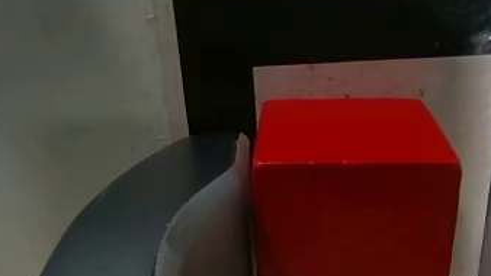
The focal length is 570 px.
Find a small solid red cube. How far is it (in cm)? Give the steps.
Location: (355, 185)
Edge pixels: (254, 214), (456, 214)
Span in the image = 456 − 254 = 202 px
Actual span ≈ 3.8 cm
Distance from the camera = focal length × actual span ÷ span in the image = 570 × 3.8 ÷ 202 = 10.7 cm
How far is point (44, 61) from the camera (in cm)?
14.5
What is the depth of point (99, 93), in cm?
14.7
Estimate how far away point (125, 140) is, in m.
0.153
